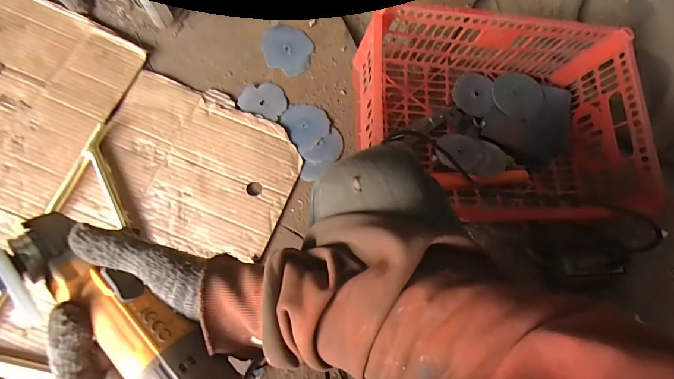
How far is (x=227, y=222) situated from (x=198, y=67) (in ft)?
0.941

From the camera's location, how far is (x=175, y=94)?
0.581 metres

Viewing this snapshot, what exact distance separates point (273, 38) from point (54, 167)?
0.414 metres

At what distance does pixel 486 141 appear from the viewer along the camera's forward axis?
1.993 ft

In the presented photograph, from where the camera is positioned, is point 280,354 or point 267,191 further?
point 267,191

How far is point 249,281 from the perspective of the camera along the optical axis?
262mm

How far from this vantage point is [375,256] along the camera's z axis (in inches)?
9.64

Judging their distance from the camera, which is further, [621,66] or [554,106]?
[554,106]

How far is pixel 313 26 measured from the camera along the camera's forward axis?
2.057 ft

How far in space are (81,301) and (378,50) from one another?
431mm

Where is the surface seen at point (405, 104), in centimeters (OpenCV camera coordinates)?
(12.3, -15.2, 60.7)

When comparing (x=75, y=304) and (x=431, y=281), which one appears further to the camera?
(x=75, y=304)

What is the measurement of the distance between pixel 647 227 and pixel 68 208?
848mm

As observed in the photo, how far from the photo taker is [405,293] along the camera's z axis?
22.2 centimetres

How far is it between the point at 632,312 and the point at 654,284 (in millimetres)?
76

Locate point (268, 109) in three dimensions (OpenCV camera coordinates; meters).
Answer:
(-0.119, -0.140, 0.590)

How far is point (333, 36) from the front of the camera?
2.051 feet

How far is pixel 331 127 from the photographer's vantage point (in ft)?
1.947

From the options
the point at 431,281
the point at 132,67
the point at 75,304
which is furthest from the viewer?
the point at 132,67

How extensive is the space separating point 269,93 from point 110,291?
16.76 inches

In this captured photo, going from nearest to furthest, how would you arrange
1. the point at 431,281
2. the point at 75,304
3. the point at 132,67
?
the point at 431,281 < the point at 75,304 < the point at 132,67

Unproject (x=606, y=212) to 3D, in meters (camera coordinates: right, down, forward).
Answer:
(0.415, 0.036, 0.520)

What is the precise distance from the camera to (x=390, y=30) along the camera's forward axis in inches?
21.14
